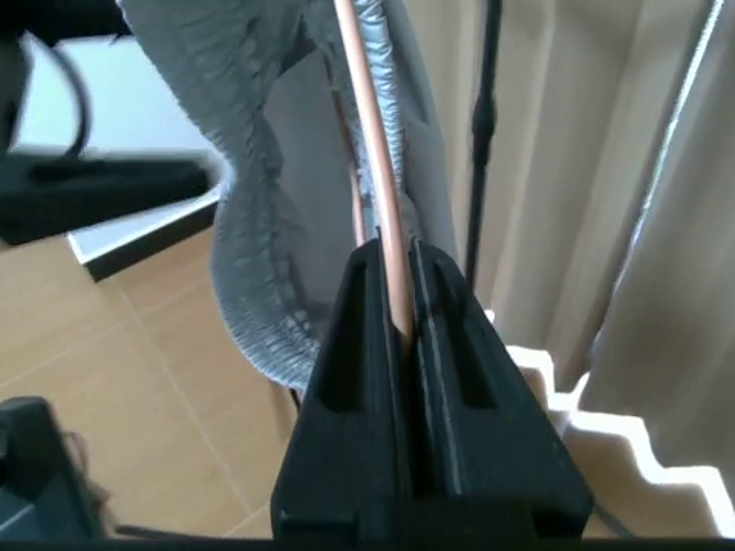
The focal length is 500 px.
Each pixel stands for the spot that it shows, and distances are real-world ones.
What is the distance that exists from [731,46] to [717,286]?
1.222ft

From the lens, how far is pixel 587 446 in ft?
3.501

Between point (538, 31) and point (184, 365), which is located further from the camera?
point (184, 365)

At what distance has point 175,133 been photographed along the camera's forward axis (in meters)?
1.659

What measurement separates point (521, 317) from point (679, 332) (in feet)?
1.138

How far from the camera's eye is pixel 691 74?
2.102 feet

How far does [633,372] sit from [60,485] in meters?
1.030

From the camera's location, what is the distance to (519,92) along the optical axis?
2.746ft

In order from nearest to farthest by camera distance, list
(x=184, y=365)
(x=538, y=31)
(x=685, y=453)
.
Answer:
(x=538, y=31)
(x=685, y=453)
(x=184, y=365)

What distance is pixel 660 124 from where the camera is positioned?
0.706m

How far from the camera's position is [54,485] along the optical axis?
0.427m

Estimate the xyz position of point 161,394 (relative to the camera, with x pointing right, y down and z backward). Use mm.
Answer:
(-567, 328, -1365)

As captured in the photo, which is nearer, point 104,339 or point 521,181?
point 521,181

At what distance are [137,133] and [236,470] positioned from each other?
3.599 feet

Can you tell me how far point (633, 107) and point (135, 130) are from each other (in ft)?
4.707

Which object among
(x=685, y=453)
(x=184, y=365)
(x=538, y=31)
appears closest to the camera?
(x=538, y=31)

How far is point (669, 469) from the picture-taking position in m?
1.016

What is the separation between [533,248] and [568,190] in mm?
170

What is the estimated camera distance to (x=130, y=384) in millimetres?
1403

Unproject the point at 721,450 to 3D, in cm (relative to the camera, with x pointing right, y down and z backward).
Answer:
(70.4, 34.8, -99.0)

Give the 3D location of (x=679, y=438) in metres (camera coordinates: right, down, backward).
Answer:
(0.650, 0.340, -1.040)

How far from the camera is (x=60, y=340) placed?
61.67 inches

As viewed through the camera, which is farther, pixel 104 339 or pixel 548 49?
pixel 104 339
